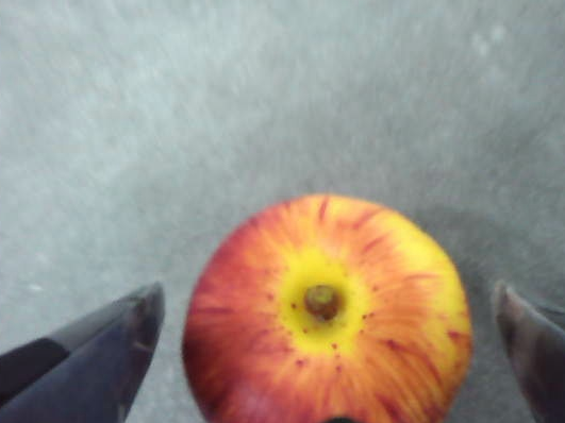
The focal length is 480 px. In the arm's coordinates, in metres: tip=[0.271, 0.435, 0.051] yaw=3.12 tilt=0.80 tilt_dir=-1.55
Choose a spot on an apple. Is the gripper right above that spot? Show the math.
Apple: pixel (325, 317)
Where the gripper would land: (332, 295)
Error right in the picture ≈ -0.001 m
Error up in the picture ≈ -0.012 m
Picture right, in the arm's axes = (cos(yaw), sin(yaw)) = (cos(3.12), sin(3.12)) = (-1.000, 0.022)
Picture up, in the arm's axes = (-sin(yaw), cos(yaw)) = (-0.022, -1.000)
Move = error right · picture right + error up · picture up = -0.001 · (-1.000, 0.022) + (-0.012) · (-0.022, -1.000) = (0.001, 0.012) m
Target = tip + move = (0.271, 0.435) + (0.001, 0.012) = (0.272, 0.447) m
Distance to move = √(0.001² + 0.012²) = 0.012 m
Lined up (within 0.02 m)? 0.012 < 0.02, so yes
